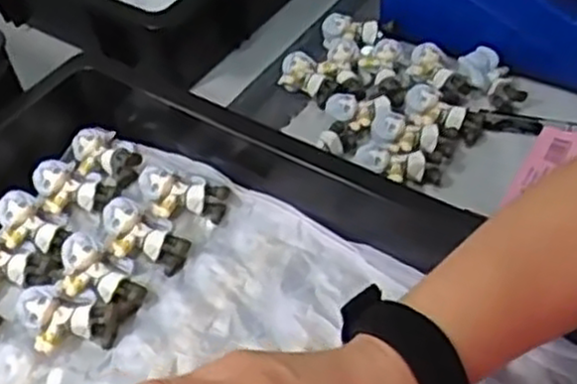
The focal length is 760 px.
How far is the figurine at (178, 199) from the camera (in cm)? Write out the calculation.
Edges: (137, 183), (227, 205)
Physical span: about 6.4 cm
Span in the image = sqrt((227 - 137)^2 + (205 - 183)^2) = 93 px
Depth = focal length * physical span / span in the image = 760 * 6.4 / 93 = 52.3 cm
